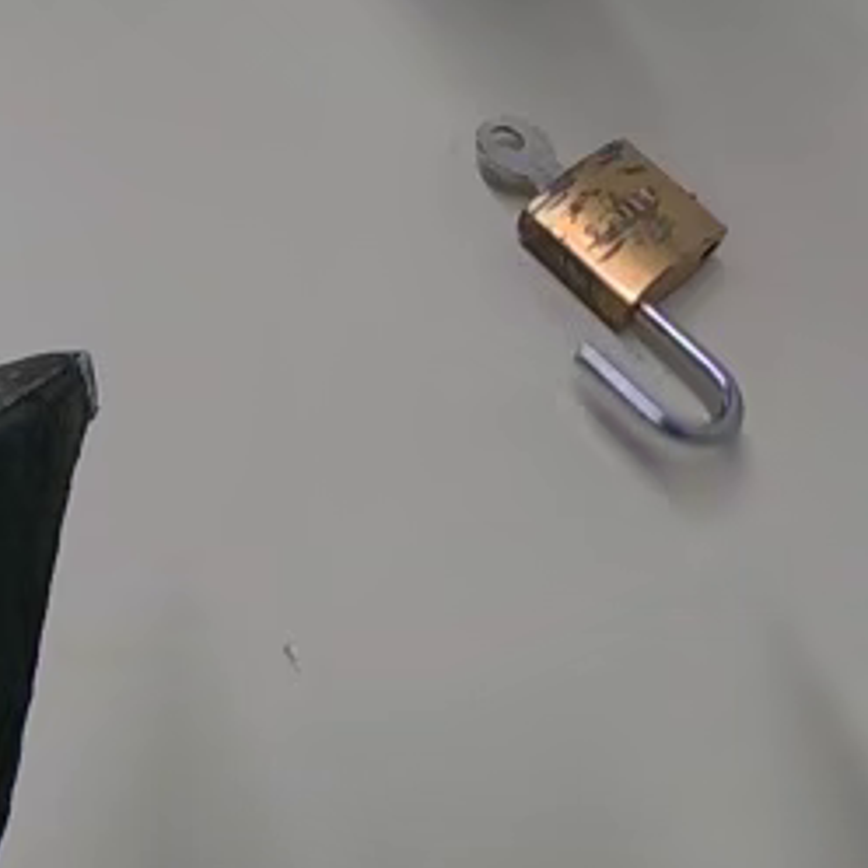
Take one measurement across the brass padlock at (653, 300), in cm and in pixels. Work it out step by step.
True span ≈ 4.9 cm
Endpoints: (582, 157), (722, 439)
Span in the image = √((722 - 582)² + (439 - 157)²) = 315 px
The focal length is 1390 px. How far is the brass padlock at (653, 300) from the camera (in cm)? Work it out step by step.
Depth = focal length × true span / span in the image = 1390 × 4.9 / 315 = 21.6 cm
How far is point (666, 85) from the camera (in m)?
0.237
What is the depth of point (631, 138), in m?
0.229
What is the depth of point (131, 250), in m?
0.203
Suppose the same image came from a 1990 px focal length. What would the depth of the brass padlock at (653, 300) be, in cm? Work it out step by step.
Depth = focal length × true span / span in the image = 1990 × 4.9 / 315 = 31.0 cm
